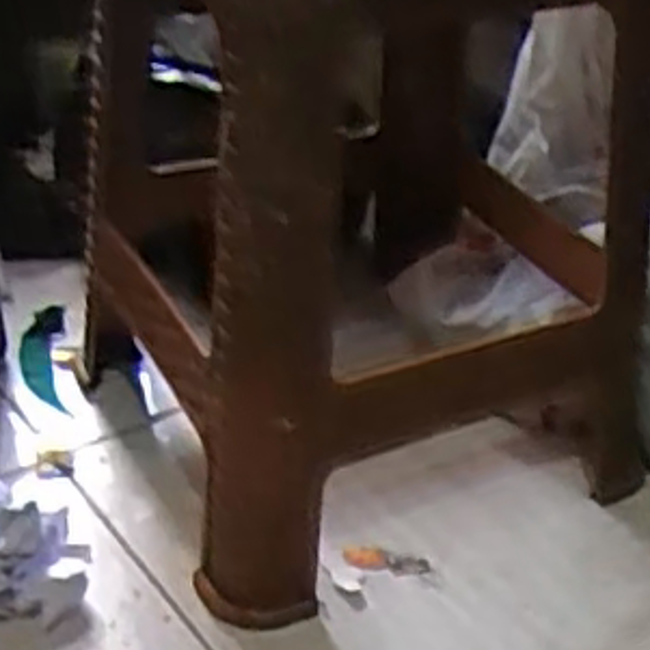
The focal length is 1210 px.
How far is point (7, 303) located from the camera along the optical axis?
114.7 centimetres

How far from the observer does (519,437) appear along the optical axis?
1010mm

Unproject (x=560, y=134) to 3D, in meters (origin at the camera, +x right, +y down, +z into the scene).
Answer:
(0.201, -0.163, 1.027)

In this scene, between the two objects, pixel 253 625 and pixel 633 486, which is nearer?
pixel 253 625

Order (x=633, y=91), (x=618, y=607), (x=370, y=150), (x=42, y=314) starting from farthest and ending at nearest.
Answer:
1. (x=370, y=150)
2. (x=42, y=314)
3. (x=618, y=607)
4. (x=633, y=91)

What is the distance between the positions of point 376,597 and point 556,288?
305 mm

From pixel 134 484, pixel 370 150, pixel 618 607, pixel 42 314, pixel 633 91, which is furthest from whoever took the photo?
pixel 370 150

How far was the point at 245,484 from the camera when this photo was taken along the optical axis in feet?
2.618

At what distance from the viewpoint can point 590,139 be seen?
1022 millimetres

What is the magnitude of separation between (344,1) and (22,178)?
72.1 cm

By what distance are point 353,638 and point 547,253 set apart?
14.85 inches

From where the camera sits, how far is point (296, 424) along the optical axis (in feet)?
2.501

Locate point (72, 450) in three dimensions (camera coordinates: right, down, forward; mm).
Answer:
(-203, 101, 990)

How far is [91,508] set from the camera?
3.019ft

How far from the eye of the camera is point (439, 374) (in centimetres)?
79.9

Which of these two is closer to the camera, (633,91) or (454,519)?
(633,91)

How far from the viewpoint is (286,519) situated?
2.600 ft

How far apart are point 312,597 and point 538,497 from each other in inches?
8.62

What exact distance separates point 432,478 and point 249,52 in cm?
40.0

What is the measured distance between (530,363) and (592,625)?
18.5cm

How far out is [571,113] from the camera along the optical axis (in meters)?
1.028

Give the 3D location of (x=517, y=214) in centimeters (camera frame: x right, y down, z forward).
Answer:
(17.0, -9.7, 106.2)
